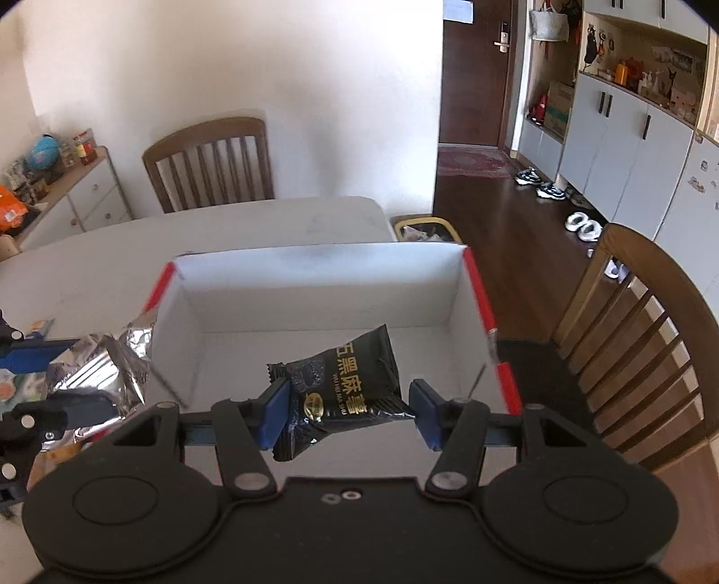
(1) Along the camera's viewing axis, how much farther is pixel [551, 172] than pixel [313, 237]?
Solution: 60.4 inches
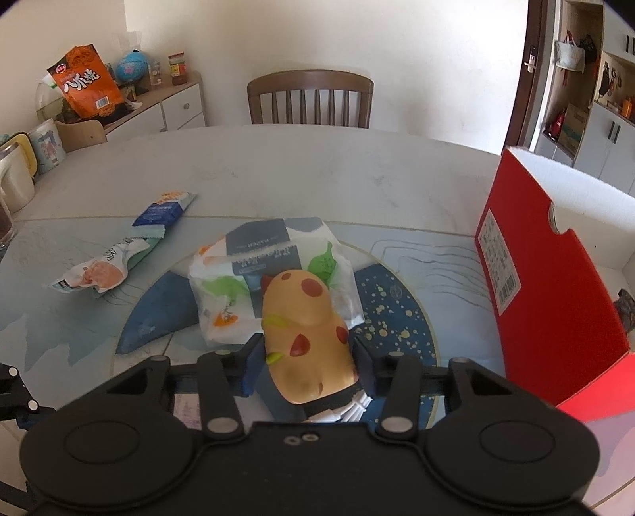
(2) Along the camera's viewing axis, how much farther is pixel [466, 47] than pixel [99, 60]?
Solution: 12.2 inches
